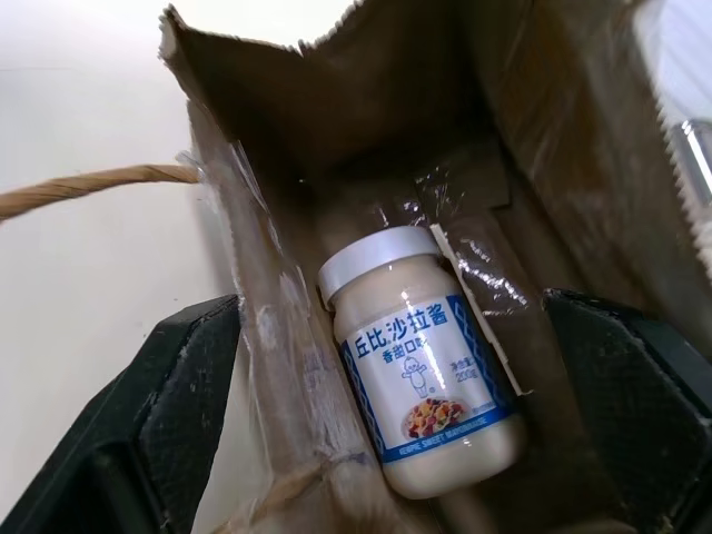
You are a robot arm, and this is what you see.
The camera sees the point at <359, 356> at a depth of 13.0 cm.
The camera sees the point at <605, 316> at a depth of 7.8 cm.
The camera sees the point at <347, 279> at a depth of 14.9 cm.
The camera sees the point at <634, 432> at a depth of 7.1 cm.
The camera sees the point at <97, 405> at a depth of 6.2 cm.
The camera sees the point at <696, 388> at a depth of 5.9 cm.
